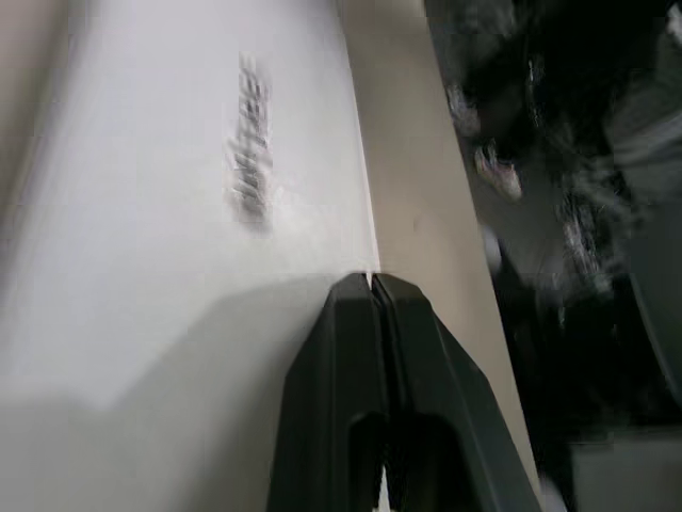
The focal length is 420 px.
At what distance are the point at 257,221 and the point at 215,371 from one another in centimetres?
3.4

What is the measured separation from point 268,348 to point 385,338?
0.083ft

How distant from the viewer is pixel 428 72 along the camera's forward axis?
0.22 metres

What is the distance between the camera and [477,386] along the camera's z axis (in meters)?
0.07

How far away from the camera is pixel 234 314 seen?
83mm

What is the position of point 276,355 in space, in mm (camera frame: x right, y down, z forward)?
(-12, 19, 83)

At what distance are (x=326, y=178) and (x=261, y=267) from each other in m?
0.04

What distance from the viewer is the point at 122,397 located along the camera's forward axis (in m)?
0.07

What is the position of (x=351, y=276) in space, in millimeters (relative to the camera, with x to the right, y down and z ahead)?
(2, 4, 87)

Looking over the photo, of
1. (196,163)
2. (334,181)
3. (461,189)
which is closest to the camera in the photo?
(196,163)

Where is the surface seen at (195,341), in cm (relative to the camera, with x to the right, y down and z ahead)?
(-2.7, 1.5, 7.7)

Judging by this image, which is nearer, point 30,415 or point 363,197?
point 30,415

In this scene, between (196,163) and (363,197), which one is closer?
(196,163)

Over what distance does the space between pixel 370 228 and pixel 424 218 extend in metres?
0.04

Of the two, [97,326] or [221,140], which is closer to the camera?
[97,326]

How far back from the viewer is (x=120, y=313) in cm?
7.3

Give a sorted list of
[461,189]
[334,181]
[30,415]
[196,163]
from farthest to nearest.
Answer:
1. [461,189]
2. [334,181]
3. [196,163]
4. [30,415]

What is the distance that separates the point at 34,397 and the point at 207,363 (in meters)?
0.03

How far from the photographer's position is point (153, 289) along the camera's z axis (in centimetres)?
7.7

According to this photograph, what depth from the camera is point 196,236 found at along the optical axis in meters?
0.08

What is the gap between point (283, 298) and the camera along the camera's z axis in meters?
0.09

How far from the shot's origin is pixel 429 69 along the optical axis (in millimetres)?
223

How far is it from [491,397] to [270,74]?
94mm
